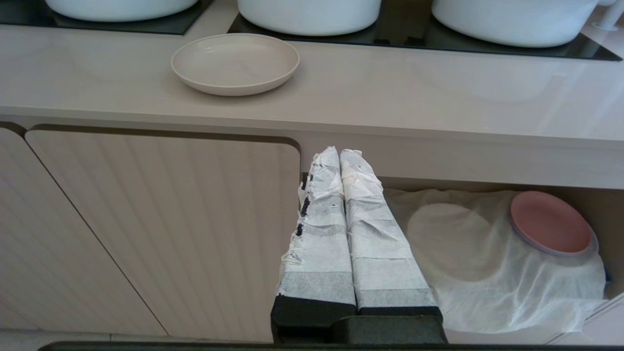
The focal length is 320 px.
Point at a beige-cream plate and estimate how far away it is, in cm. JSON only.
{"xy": [235, 63], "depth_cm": 53.6}
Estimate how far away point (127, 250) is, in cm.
65.6
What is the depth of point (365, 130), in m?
0.438
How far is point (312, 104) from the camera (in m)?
0.462
